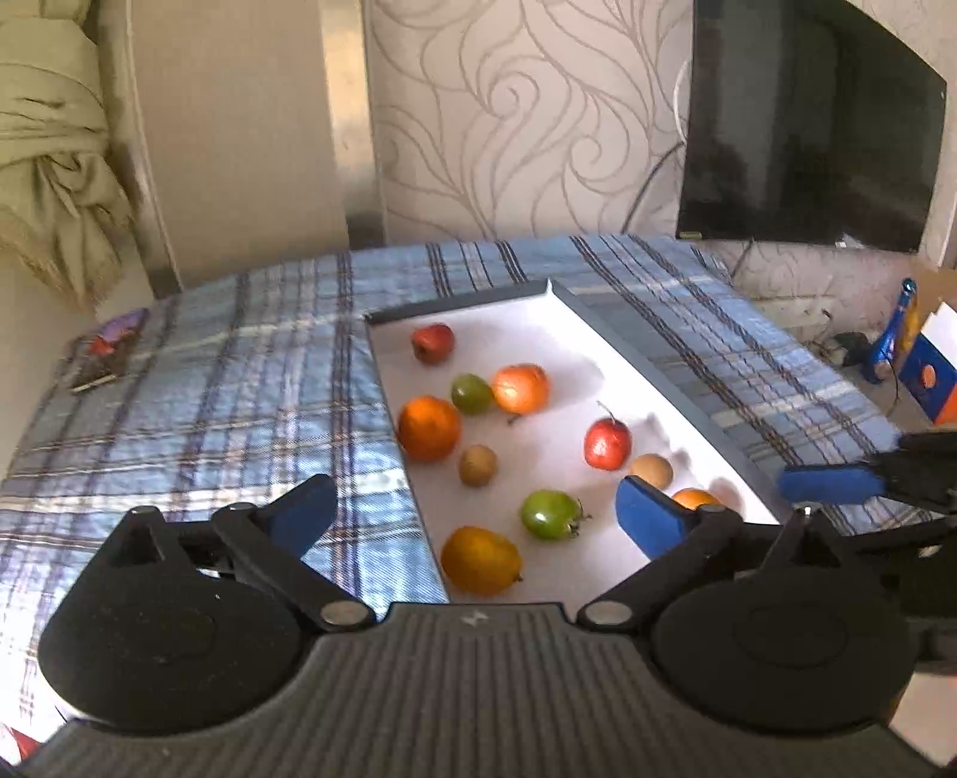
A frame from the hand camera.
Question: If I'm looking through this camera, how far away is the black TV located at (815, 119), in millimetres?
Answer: Around 527 millimetres

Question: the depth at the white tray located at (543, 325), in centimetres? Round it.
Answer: Around 40 centimetres

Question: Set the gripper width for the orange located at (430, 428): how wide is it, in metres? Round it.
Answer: Around 0.04 metres

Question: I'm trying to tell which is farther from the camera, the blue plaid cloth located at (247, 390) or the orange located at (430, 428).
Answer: The blue plaid cloth

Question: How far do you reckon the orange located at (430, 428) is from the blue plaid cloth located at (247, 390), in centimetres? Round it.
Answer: Around 19 centimetres

